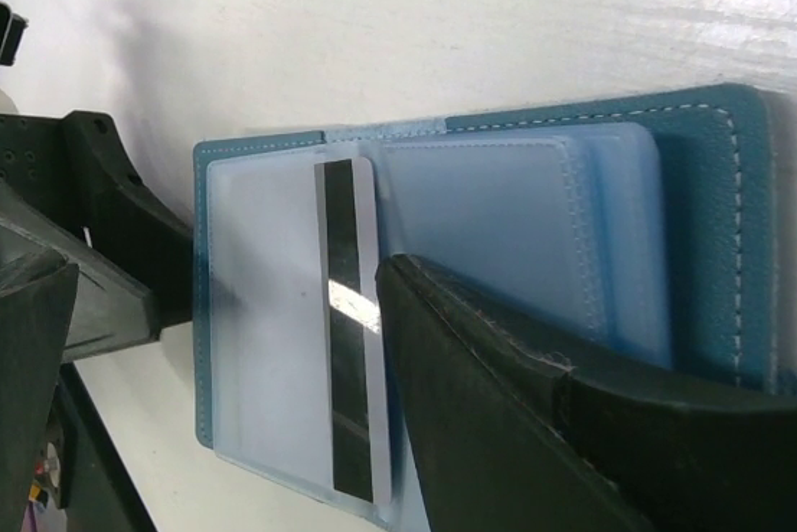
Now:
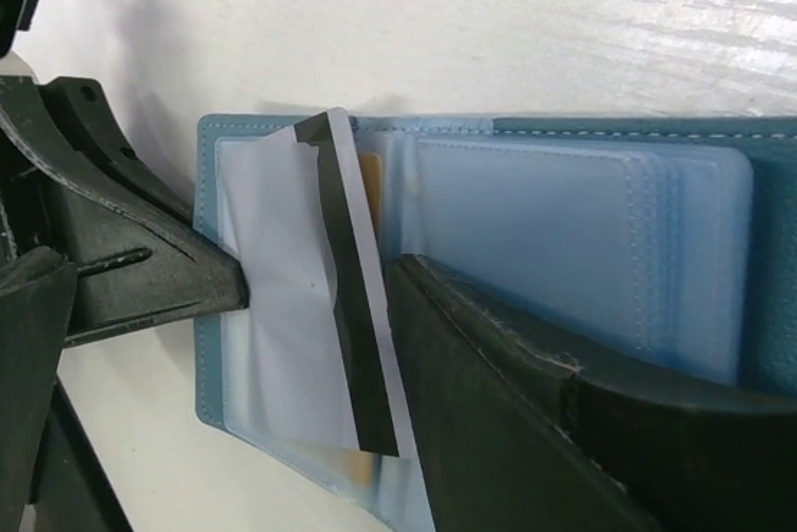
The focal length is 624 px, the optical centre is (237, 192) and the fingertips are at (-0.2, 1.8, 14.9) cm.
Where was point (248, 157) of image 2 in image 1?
[239, 177]
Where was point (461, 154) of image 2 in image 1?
[420, 155]
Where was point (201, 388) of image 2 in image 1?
[200, 410]
